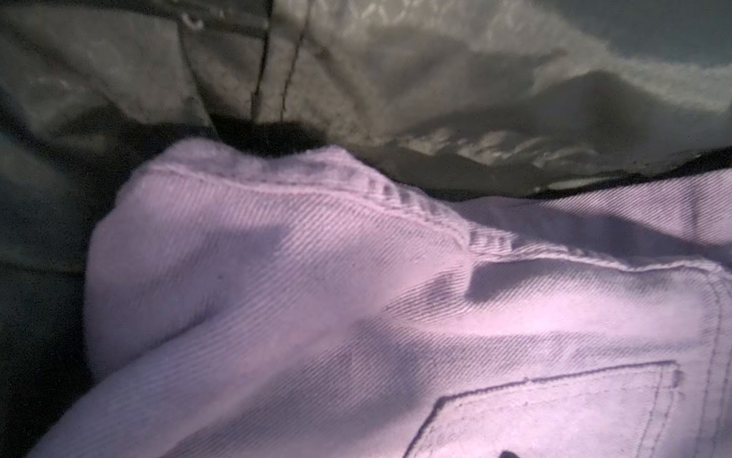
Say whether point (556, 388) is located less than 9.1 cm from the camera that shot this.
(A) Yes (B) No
(B)

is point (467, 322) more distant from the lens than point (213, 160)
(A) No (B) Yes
(B)

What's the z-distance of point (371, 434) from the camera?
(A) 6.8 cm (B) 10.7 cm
(B)

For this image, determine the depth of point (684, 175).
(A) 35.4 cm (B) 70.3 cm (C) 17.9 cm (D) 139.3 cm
(C)

